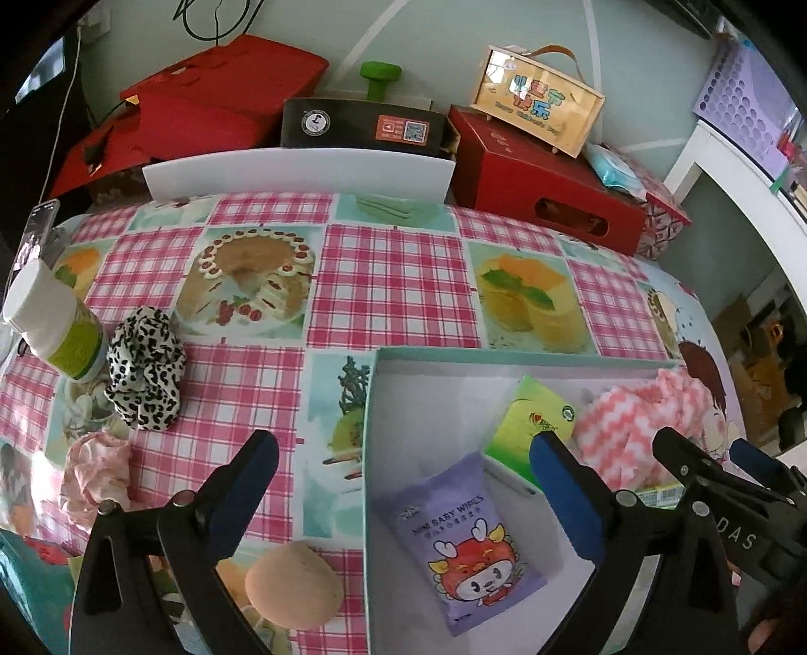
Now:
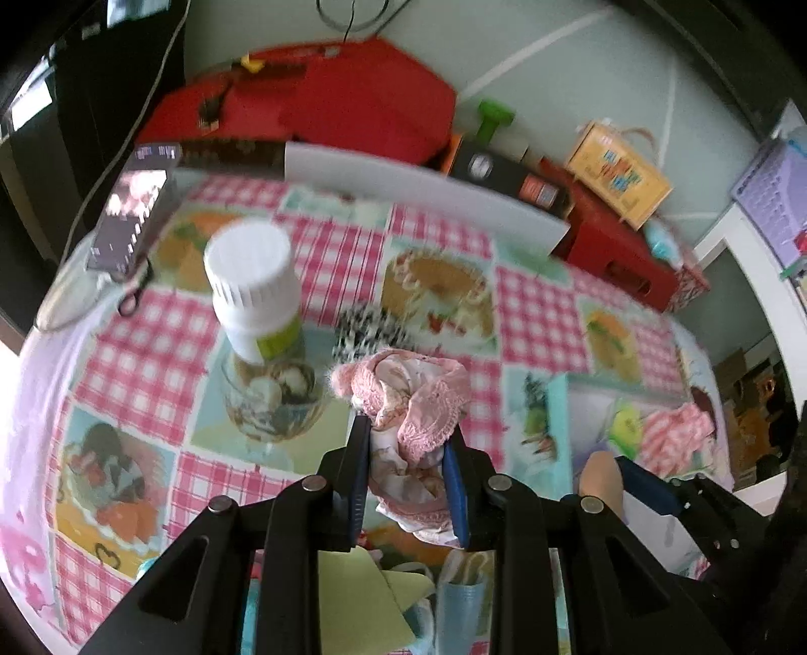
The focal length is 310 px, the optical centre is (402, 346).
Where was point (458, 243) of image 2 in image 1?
[284, 213]
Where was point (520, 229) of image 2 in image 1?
[388, 180]
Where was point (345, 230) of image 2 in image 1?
[168, 234]
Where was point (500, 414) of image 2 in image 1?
[291, 421]
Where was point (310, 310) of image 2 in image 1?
[121, 324]
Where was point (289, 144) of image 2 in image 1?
[145, 165]
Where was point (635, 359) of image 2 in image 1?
[576, 315]
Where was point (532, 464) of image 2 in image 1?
[345, 494]
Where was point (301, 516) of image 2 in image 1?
on the gripper
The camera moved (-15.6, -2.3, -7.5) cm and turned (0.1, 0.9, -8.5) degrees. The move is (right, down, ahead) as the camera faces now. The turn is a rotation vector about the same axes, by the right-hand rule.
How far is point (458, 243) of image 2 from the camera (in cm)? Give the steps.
Same point in image 1: (284, 213)
Lens distortion: too large to triangulate
Depth ≈ 32.9 cm
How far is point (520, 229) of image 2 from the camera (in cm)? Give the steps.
Same point in image 1: (388, 180)
Lens distortion: too large to triangulate
Depth ≈ 38.5 cm
